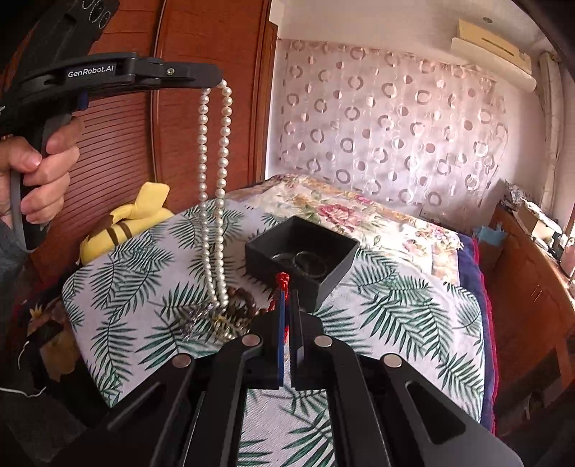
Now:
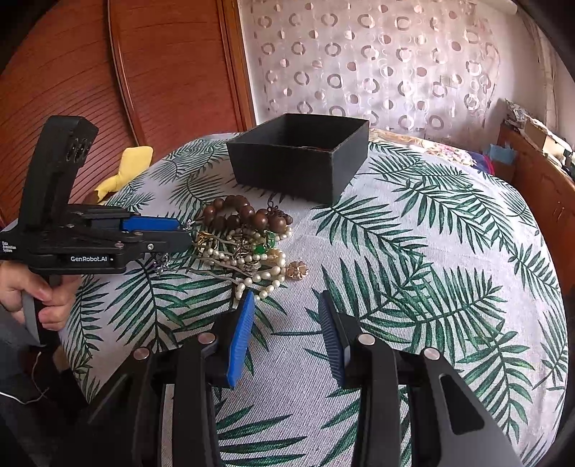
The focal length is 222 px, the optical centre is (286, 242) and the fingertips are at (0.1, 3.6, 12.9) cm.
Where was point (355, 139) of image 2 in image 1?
[343, 264]
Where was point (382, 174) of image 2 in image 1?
[358, 287]
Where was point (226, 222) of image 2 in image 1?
[236, 311]
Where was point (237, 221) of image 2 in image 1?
[244, 313]
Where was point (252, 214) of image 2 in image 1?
[256, 315]
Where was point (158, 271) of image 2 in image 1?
[182, 335]
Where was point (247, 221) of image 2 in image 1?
[252, 317]
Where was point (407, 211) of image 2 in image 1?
[366, 323]
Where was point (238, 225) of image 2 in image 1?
[245, 316]
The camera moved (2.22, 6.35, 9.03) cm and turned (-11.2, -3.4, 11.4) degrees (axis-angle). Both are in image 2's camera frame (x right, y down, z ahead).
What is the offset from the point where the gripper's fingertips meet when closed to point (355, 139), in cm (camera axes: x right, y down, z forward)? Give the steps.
Match in image 1: (343, 264)
Lens distortion: too large to triangulate
Depth by eye ≈ 21.0 cm
Right of the camera ≈ 7.4 cm
Down from the camera ≈ -11.0 cm
Offset = (right, down, depth) - fingertips = (7.4, -11.0, 21.0) - (0.1, 3.6, 12.9) = (7.3, -14.6, 8.1) cm
Would the fingertips close on that exact spot? no
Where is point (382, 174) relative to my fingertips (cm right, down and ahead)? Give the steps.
Match in image 1: (358, 287)
Lens distortion: too large to triangulate
Depth by eye ≈ 24.7 cm
Right of the camera ≈ 11.9 cm
Down from the camera ≈ -8.4 cm
Offset = (right, down, depth) - fingertips = (11.9, -8.4, 24.7) - (0.1, 3.6, 12.9) = (11.8, -12.0, 11.8) cm
Would the fingertips close on that exact spot? no
